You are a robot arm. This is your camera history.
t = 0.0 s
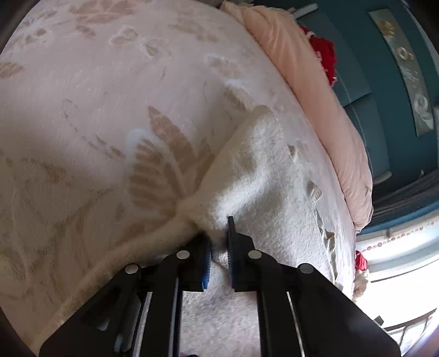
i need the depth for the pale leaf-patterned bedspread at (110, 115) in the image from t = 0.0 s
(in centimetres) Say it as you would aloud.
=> Nine centimetres
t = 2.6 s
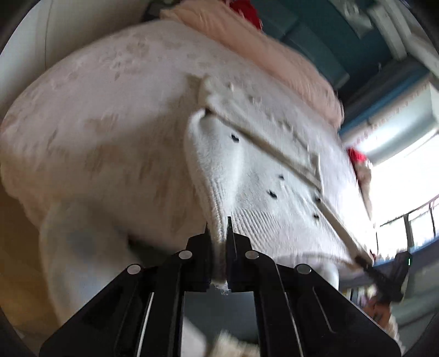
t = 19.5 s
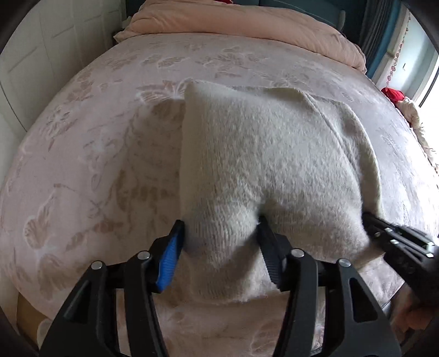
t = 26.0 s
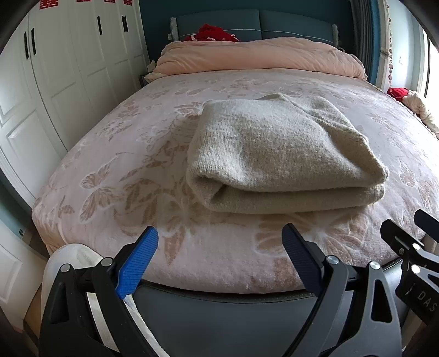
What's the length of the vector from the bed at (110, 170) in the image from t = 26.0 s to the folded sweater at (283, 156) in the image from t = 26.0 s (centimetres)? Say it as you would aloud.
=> Twenty-eight centimetres
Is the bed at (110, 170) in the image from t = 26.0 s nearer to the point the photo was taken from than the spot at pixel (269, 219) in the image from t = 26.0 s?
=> No
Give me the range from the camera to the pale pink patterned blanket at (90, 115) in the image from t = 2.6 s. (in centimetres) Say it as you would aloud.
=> Twenty-two centimetres
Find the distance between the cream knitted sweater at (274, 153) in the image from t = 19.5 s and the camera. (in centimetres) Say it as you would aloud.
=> Thirteen centimetres
